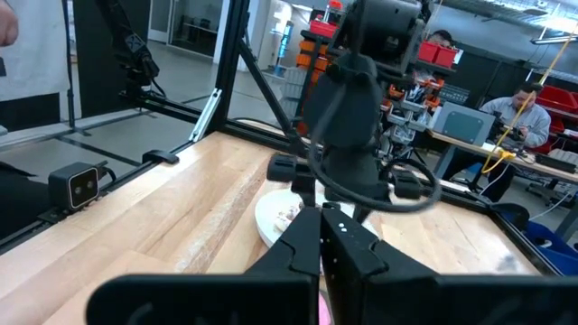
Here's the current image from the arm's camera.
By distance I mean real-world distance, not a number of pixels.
If I drew a straight line from point (15,221) to point (159,145), how long would it be? -> 2.13 m
Is point (174,134) less than 4 m out from the lens? -> yep
Work out how far point (159,145) is from the camera's viewpoint. -> 2.31 m
